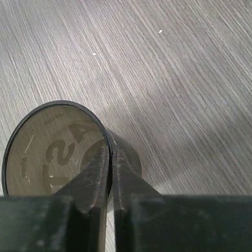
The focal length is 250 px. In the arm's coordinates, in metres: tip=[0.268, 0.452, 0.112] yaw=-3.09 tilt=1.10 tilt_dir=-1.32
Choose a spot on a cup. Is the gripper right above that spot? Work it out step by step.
Cup: pixel (52, 150)
Spot straight below the gripper: (149, 164)
Offset right in the image ≈ -0.065 m
Offset up in the image ≈ 0.009 m
Image right, in the arm's axes = (cos(yaw), sin(yaw)) = (cos(-3.09), sin(-3.09)) = (-0.999, -0.052)
Image up, in the arm's axes = (-sin(yaw), cos(yaw)) = (0.052, -0.999)
Move = offset right × image right + offset up × image up = -0.065 × (-0.999, -0.052) + 0.009 × (0.052, -0.999) = (0.065, -0.006) m
New position = tip + move = (0.268, 0.452) + (0.065, -0.006) = (0.333, 0.446) m
Length of the move = √(0.065² + (-0.006)²) = 0.065 m
Lined up (within 0.02 m)? 0.065 ≥ 0.02, so no
